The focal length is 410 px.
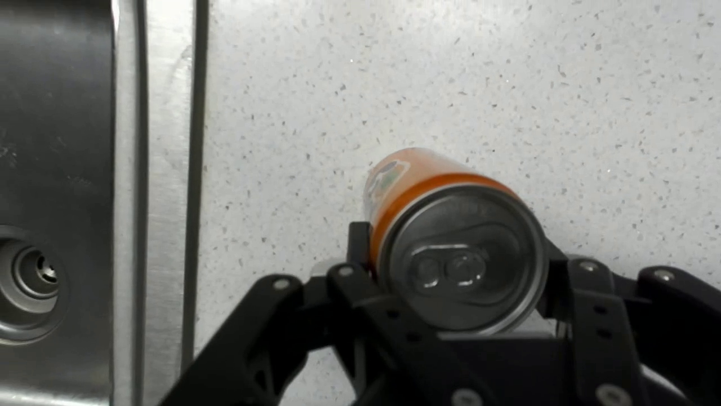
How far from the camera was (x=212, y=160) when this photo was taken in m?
0.241

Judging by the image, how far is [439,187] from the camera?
13.3cm

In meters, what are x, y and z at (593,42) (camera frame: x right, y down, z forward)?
(0.130, -0.091, 0.233)

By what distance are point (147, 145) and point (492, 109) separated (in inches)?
7.63

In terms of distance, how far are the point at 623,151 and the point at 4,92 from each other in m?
0.460

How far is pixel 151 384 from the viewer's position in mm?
251

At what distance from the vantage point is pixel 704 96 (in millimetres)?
236

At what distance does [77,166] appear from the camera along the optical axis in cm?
34.9

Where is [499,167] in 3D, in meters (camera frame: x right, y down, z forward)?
(0.081, -0.022, 0.245)

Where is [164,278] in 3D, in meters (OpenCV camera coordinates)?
(-0.115, 0.043, 0.238)

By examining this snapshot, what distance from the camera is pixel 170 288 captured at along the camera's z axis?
23.9 cm

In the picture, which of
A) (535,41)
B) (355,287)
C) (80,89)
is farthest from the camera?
(80,89)

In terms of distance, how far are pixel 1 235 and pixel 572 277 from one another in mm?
447

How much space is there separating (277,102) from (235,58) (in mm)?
33

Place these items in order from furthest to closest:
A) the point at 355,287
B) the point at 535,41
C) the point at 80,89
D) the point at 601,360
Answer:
1. the point at 80,89
2. the point at 535,41
3. the point at 355,287
4. the point at 601,360

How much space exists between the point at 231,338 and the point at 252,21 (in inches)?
7.68

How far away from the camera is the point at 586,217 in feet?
0.816

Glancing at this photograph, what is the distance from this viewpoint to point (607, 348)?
0.277ft

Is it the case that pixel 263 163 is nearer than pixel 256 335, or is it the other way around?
pixel 256 335

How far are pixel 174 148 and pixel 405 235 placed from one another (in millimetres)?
155

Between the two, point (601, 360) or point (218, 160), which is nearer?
point (601, 360)

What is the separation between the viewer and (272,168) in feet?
0.800
